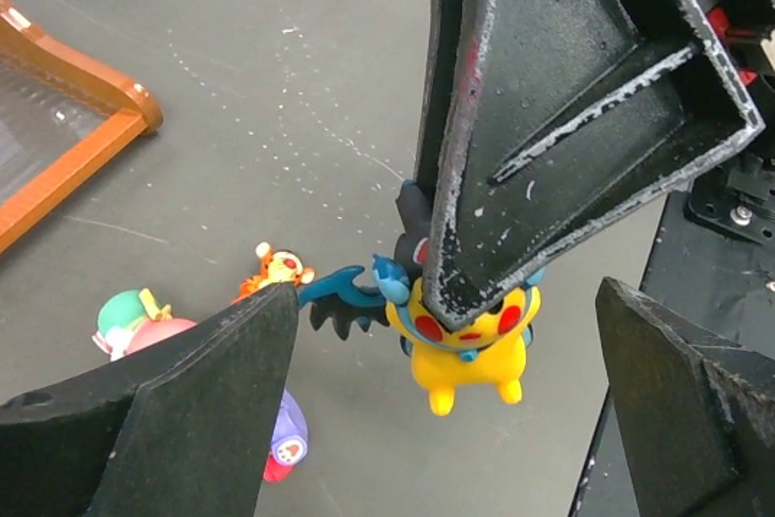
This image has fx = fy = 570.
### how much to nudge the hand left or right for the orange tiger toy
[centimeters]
8.6 left

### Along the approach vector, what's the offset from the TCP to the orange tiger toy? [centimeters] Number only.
9.2

